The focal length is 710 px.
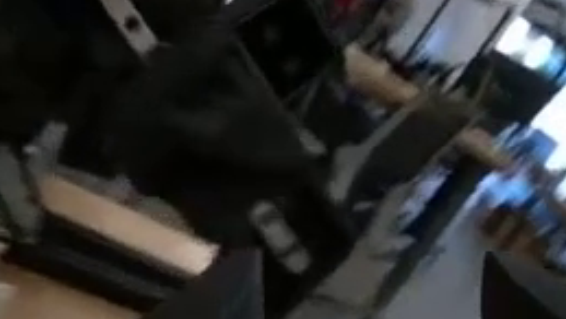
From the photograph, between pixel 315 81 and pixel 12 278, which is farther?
pixel 12 278

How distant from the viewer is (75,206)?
700 mm

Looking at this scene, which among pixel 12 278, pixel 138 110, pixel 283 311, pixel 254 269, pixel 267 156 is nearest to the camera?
pixel 254 269

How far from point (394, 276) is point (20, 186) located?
2594mm

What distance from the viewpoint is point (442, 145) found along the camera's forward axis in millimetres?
2451

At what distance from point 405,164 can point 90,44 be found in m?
2.169

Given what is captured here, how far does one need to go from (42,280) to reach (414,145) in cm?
189.0

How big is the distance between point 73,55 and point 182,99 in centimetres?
4.6

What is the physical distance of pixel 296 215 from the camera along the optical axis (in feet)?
1.051

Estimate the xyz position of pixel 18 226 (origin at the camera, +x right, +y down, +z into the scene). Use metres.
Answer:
(-0.203, 0.051, 0.554)

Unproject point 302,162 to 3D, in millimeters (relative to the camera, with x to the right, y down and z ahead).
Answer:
(7, 1, 227)

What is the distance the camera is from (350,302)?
322.9 centimetres

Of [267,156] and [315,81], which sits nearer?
[267,156]

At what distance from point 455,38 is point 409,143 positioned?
7.350 feet

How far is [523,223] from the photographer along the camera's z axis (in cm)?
453.1

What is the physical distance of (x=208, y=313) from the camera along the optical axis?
0.080 m

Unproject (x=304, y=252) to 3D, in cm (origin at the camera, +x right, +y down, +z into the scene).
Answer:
(1.0, 4.2, 32.3)

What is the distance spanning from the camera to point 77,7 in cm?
26.4

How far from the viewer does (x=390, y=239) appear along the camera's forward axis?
262.2cm

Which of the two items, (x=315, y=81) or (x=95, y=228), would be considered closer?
(x=315, y=81)

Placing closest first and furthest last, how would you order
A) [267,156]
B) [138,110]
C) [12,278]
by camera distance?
[267,156] < [138,110] < [12,278]

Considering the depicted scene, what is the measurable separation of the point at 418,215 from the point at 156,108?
293.6cm

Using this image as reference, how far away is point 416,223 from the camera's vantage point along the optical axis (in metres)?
3.129
